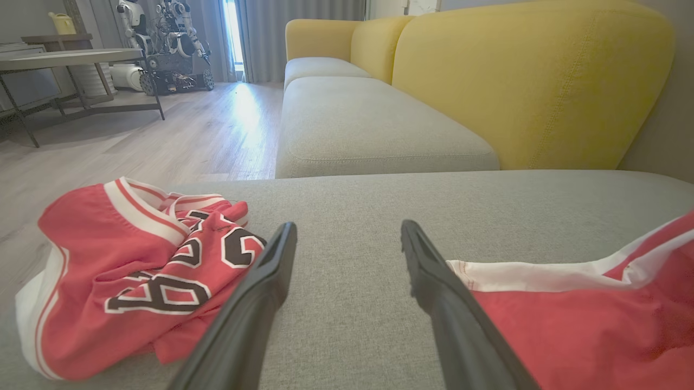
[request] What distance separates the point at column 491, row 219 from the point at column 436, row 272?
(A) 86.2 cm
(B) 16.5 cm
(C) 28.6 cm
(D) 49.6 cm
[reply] (C) 28.6 cm
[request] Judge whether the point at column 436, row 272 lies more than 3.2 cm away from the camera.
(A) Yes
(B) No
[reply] (A) Yes
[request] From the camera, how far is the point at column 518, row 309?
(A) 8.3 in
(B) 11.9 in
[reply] (A) 8.3 in
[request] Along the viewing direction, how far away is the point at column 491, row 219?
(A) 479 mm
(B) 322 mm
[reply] (B) 322 mm
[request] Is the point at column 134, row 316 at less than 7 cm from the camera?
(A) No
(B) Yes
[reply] (A) No
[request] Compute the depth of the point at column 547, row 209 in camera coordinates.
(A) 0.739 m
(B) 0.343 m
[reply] (B) 0.343 m
